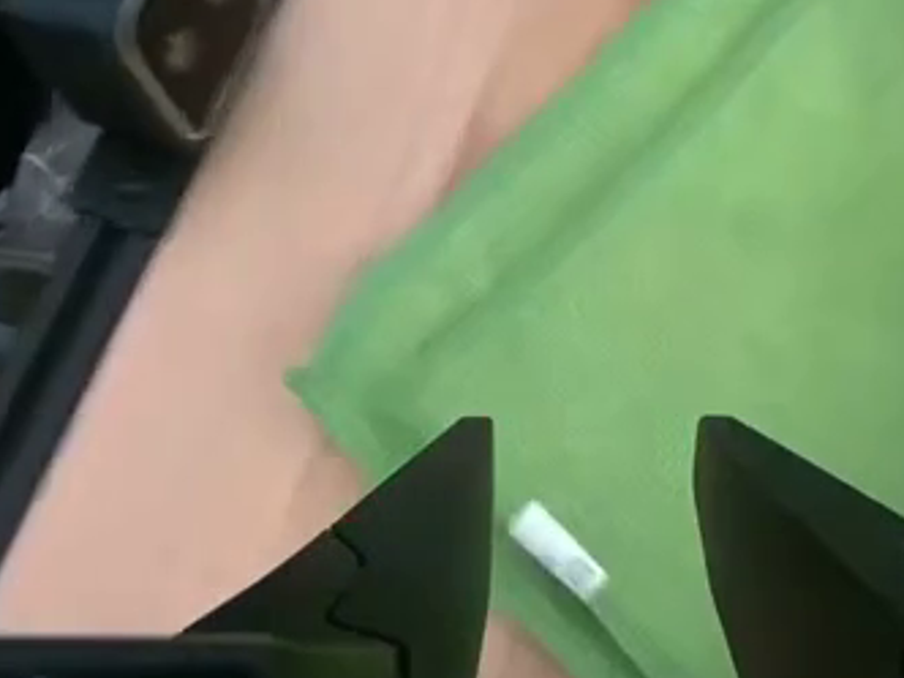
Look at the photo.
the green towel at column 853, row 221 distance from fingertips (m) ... 0.130
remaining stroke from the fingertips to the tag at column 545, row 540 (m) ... 0.055
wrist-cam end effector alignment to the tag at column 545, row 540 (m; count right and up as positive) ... (-0.006, -0.052)
